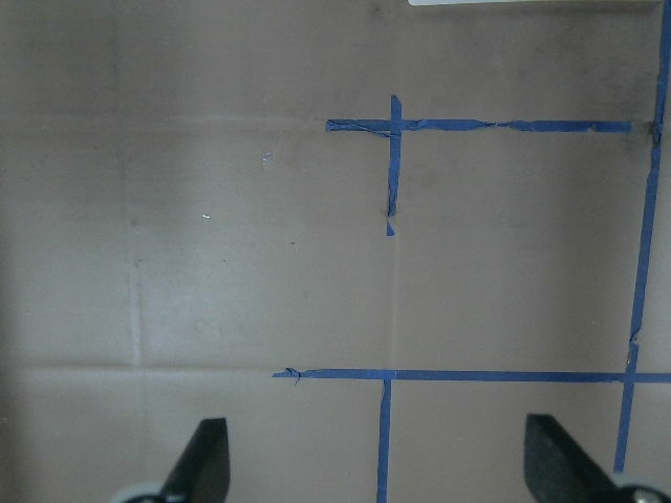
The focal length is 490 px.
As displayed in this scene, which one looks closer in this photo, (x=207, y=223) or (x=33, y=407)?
(x=207, y=223)

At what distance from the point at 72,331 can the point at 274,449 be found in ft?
0.76

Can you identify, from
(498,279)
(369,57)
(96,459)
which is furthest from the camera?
(96,459)

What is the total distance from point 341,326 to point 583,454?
0.36 metres

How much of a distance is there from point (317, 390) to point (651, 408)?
33.5 centimetres

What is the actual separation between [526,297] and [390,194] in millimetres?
165

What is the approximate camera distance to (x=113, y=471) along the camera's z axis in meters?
0.51

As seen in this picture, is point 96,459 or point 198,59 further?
point 96,459

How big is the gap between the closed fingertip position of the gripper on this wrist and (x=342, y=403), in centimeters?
34.2

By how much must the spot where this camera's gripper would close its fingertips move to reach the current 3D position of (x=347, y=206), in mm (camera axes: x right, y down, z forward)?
(-3, -99, 297)

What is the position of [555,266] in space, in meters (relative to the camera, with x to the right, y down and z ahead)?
(0.207, 0.014, 0.463)

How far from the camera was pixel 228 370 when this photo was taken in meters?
0.48

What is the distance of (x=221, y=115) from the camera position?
1.459 ft

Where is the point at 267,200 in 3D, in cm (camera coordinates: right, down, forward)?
(-6.5, -4.8, 45.7)

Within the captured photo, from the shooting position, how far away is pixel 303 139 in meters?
0.45

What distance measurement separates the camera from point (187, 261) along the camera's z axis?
0.47 m

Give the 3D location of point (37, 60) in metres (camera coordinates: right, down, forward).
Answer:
(-0.272, -0.173, 0.438)

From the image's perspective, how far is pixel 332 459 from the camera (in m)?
0.50

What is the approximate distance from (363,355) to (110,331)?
250mm

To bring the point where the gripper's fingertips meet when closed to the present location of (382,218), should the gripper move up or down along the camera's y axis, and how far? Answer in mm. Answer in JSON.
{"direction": "up", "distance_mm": 89}

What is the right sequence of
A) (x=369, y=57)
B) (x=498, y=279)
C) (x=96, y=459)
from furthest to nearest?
(x=96, y=459)
(x=498, y=279)
(x=369, y=57)

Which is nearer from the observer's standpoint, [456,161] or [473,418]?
[456,161]

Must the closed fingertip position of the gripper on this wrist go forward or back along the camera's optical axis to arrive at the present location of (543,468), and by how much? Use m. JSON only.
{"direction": "back", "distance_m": 0.027}

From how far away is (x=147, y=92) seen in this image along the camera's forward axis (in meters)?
0.44

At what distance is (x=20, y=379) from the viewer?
19.24 inches

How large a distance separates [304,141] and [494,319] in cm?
24.8

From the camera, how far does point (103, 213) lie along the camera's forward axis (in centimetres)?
46.0
